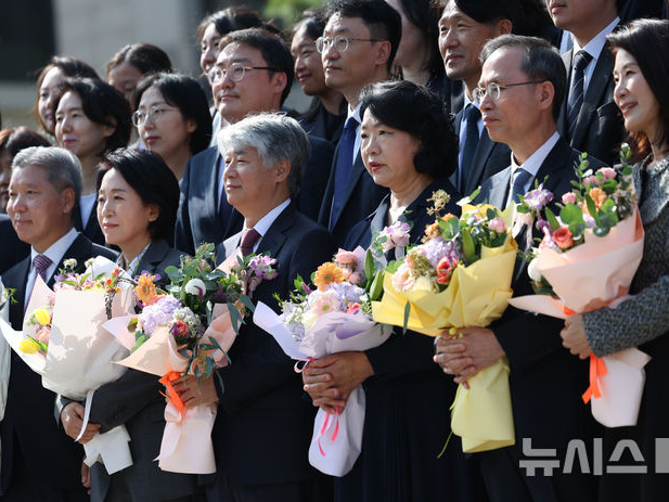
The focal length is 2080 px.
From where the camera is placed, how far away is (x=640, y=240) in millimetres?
7032

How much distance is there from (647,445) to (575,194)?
896 millimetres

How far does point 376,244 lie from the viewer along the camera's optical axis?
27.1ft

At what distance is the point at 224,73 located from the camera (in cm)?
1195

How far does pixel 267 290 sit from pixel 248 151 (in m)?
0.95

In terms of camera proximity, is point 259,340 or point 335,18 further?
point 335,18

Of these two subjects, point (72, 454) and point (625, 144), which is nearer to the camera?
point (625, 144)

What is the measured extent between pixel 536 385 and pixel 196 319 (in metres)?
1.66

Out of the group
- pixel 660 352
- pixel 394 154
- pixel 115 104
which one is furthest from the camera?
pixel 115 104

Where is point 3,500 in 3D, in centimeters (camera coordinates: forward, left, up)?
(1039, 166, -125)

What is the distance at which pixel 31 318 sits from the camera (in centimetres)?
945

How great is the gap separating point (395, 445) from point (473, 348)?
80cm

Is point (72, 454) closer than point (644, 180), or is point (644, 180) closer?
point (644, 180)

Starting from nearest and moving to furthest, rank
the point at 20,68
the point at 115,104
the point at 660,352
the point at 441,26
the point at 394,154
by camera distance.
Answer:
the point at 660,352
the point at 394,154
the point at 441,26
the point at 115,104
the point at 20,68

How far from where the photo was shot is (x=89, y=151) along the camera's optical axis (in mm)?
13292

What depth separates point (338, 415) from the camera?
8.41m

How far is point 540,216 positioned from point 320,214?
9.95 ft

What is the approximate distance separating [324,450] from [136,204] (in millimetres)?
2471

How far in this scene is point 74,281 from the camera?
937 centimetres

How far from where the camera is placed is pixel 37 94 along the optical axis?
49.4 ft

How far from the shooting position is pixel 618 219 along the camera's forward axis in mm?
7020

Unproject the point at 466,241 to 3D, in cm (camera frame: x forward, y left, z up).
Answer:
(748, -48, 4)

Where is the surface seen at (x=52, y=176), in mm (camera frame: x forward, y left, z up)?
(11277, 1532, 407)
